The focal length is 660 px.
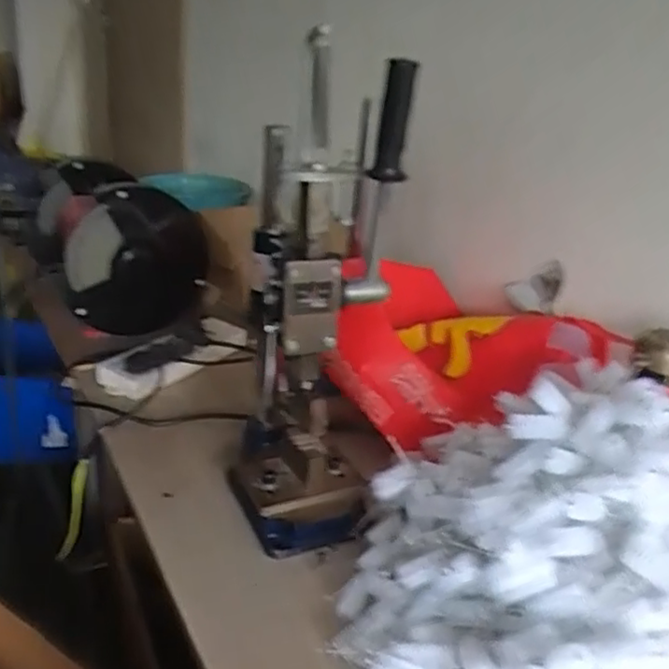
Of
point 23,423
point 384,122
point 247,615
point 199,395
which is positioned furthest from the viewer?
point 23,423

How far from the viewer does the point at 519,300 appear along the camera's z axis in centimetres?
102.0

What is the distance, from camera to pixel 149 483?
75.3 centimetres

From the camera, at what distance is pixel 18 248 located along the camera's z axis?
1208 mm

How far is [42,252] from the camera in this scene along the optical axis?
3.877 ft

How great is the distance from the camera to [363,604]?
57.3 centimetres

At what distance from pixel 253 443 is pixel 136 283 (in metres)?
0.443

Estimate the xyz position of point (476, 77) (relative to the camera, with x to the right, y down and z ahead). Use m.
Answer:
(0.191, -0.348, 0.899)

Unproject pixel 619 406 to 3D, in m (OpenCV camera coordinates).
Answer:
(0.234, 0.059, 0.544)

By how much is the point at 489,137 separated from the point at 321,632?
31.02 inches

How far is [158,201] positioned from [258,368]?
0.300m

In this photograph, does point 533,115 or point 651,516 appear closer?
point 651,516

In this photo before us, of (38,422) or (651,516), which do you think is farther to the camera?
(38,422)

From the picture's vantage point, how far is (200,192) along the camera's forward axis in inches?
80.47

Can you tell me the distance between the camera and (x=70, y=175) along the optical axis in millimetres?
1155

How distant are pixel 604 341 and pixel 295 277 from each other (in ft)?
1.599

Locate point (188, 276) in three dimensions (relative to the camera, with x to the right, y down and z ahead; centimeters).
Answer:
(-23.8, -9.5, 108.0)

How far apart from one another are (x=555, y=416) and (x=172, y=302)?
0.744 meters

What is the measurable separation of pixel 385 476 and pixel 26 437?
1.418m

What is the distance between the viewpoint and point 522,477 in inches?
20.64

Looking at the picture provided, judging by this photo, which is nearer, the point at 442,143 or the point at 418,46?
the point at 418,46

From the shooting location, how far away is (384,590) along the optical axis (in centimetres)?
56.5

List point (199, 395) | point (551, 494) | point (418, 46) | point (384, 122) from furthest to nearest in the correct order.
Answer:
point (199, 395) → point (418, 46) → point (384, 122) → point (551, 494)
